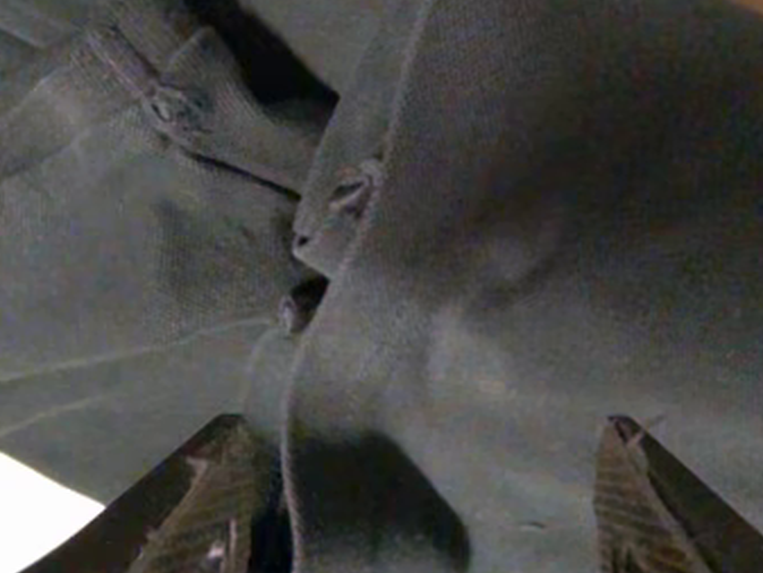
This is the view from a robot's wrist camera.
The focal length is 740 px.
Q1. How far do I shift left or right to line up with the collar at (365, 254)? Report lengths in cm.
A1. 1.2 centimeters left

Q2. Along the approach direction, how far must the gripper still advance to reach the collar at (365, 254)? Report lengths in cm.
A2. 5.6 centimeters

